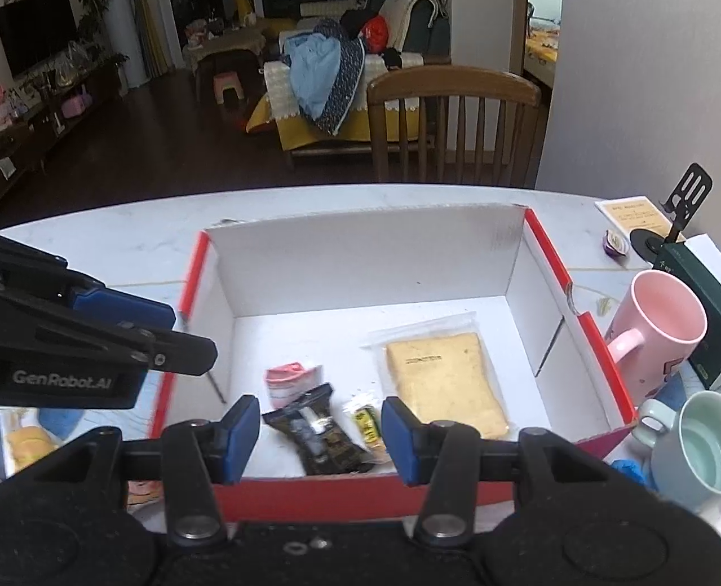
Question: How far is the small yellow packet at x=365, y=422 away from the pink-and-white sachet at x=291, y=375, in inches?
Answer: 2.8 in.

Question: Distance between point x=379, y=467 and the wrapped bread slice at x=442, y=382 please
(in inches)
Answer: 3.2 in.

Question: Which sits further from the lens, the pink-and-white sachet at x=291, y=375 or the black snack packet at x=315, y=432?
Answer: The pink-and-white sachet.

